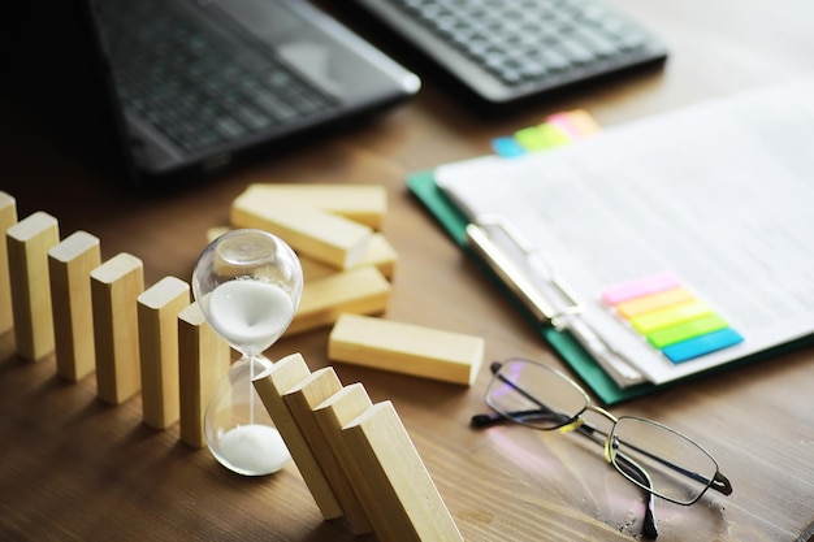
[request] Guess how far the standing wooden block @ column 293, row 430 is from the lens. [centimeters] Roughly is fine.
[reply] 73
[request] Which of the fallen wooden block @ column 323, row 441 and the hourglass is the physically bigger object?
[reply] hourglass
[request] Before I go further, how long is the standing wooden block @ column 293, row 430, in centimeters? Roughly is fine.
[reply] 7
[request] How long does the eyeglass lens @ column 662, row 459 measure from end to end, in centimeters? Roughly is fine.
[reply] 5
